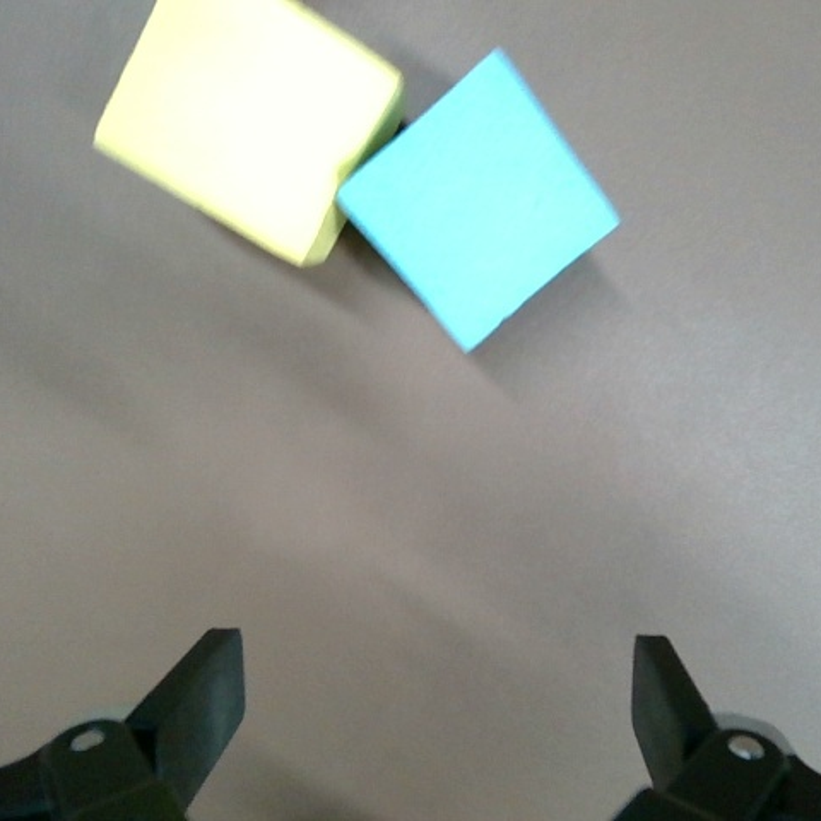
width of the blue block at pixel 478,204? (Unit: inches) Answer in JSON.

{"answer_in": 2.3}

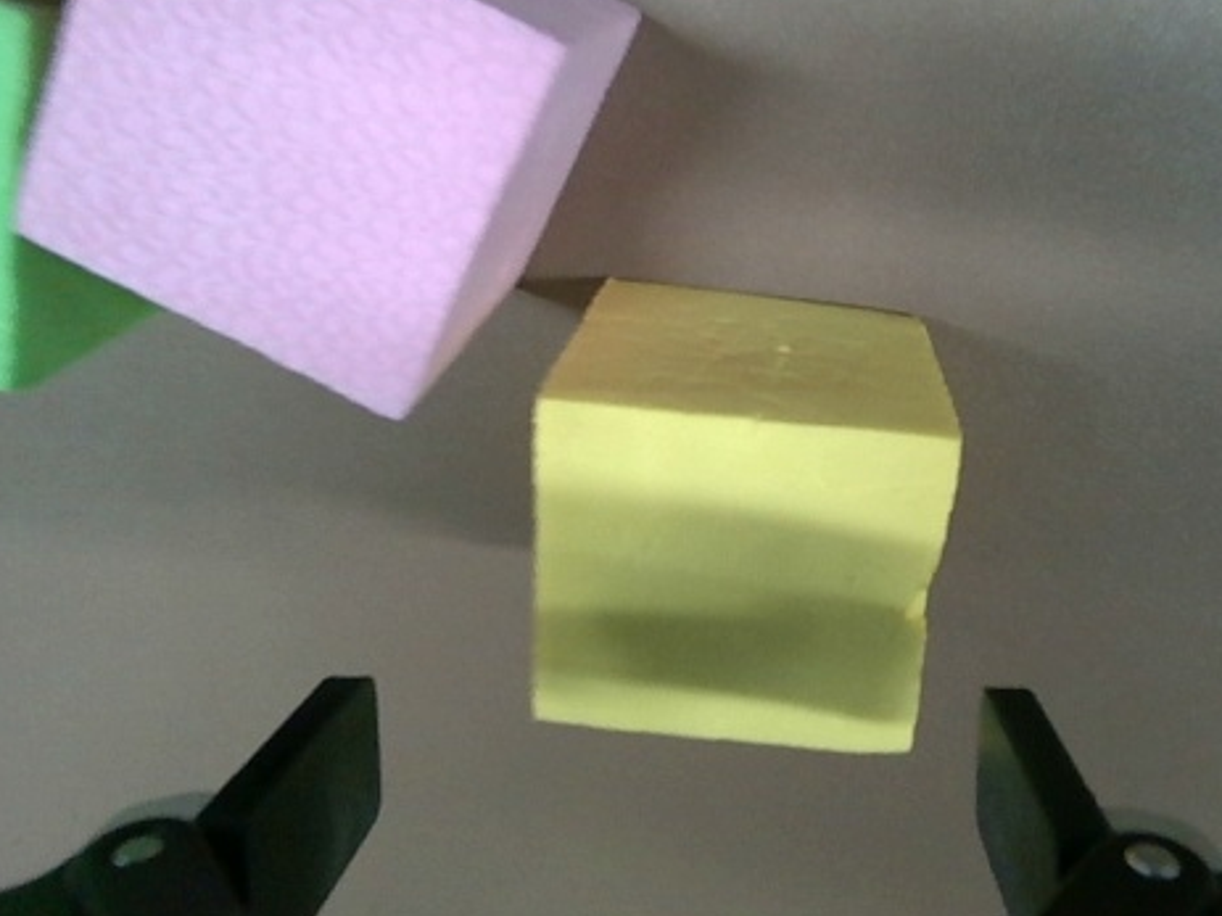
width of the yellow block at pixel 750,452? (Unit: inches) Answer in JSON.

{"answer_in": 2.4}

